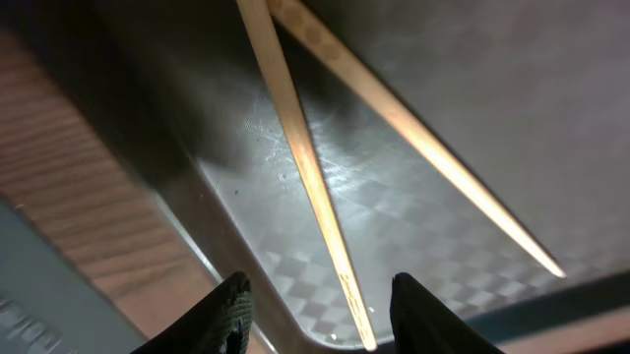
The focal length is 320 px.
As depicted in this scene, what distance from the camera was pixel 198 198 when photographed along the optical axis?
12.6cm

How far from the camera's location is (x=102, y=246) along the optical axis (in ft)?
0.436

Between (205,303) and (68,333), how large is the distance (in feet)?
0.329

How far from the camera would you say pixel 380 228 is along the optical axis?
0.481 feet

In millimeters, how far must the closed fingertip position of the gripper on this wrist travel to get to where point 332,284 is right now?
70

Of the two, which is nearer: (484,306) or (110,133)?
(110,133)

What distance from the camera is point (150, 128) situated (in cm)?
10.9

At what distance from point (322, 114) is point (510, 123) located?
0.248 feet

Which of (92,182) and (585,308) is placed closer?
(92,182)

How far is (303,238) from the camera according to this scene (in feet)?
0.471

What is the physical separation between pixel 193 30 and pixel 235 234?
3.18 inches

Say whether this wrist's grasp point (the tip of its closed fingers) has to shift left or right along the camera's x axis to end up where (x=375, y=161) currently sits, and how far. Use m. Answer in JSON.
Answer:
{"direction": "right", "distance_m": 0.024}

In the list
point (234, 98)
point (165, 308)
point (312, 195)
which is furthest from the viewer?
point (165, 308)

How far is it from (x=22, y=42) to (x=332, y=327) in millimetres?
180

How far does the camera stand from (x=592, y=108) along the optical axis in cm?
12.7

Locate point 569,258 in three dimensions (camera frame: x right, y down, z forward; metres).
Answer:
(0.139, 0.045, 0.175)

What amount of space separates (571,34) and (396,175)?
7.8 centimetres

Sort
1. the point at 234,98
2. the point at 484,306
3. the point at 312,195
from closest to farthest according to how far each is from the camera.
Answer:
1. the point at 234,98
2. the point at 312,195
3. the point at 484,306

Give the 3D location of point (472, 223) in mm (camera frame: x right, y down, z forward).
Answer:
(74, 22, 152)

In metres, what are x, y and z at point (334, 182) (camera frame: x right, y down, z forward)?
(0.007, 0.002, 0.130)

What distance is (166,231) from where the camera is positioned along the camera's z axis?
0.435ft

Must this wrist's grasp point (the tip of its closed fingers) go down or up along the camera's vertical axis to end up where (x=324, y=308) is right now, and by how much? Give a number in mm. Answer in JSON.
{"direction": "down", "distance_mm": 36}

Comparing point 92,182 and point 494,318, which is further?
point 494,318

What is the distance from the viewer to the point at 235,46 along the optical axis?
0.099 m

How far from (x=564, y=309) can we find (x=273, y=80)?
0.727ft

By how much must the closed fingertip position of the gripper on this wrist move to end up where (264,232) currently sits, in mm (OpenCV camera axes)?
(-22, -10, 44)

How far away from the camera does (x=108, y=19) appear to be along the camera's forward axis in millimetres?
91
